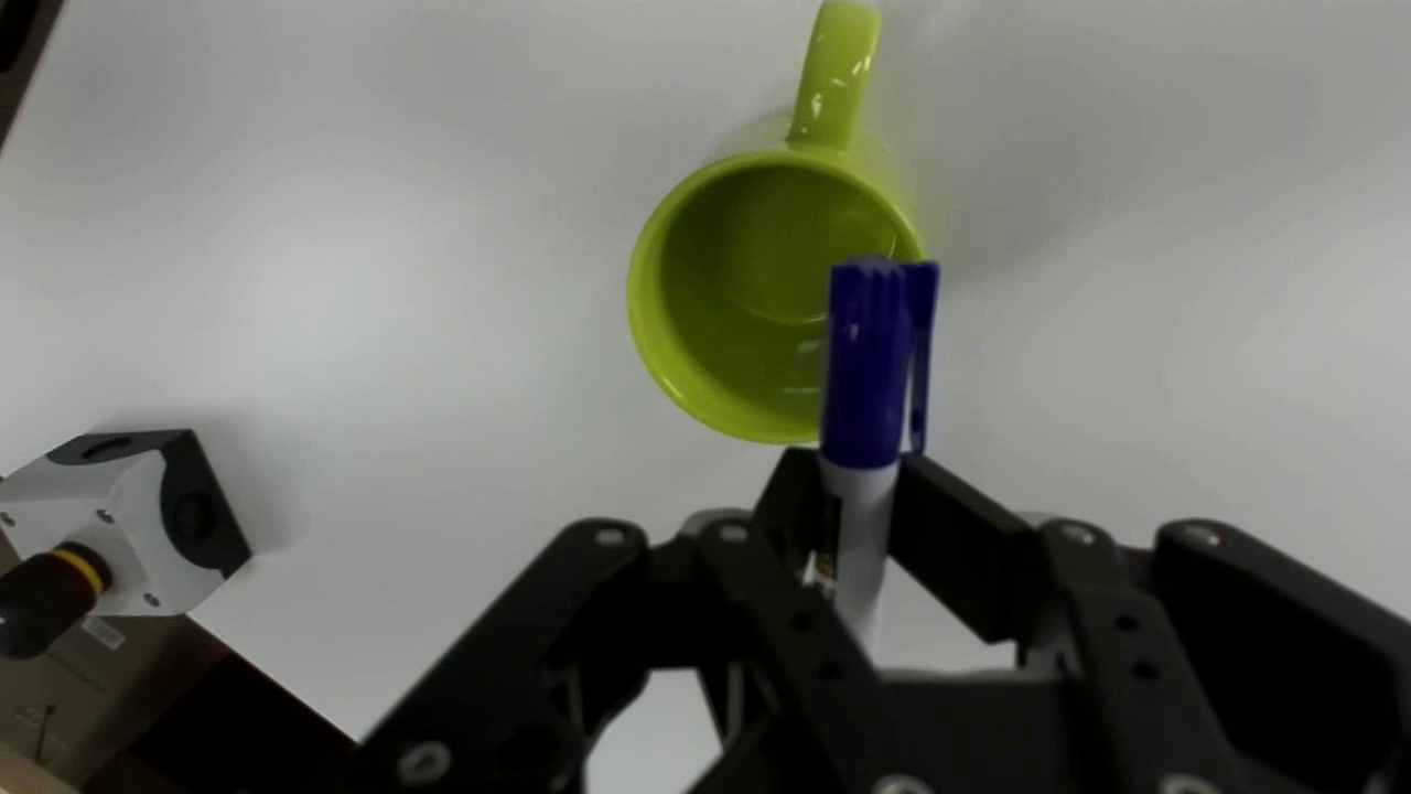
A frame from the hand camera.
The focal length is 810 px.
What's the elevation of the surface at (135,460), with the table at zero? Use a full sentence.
The surface at (135,460) is 3 centimetres above the table.

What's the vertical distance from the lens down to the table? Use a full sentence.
The lens's height over the table is 31 centimetres.

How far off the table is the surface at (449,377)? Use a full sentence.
Relative to the table, the height of the surface at (449,377) is 0 centimetres.

